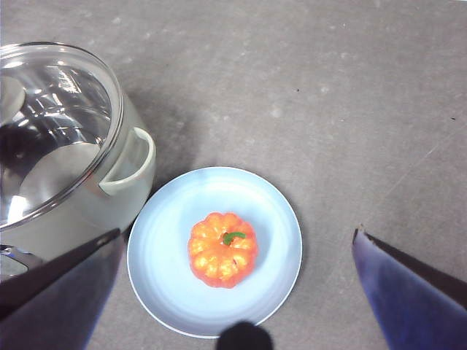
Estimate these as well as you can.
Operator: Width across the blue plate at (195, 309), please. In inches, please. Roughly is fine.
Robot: My estimate is 8 in.
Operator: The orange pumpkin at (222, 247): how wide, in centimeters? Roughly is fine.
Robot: Roughly 7 cm.
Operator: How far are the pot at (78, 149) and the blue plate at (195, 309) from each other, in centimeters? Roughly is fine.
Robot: They're about 28 cm apart.
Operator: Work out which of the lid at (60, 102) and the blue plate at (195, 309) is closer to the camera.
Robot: The blue plate is closer.
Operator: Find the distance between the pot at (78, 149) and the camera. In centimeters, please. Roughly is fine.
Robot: 47 cm.
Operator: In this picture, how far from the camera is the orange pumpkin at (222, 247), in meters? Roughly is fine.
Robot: The orange pumpkin at (222, 247) sits about 0.34 m away.
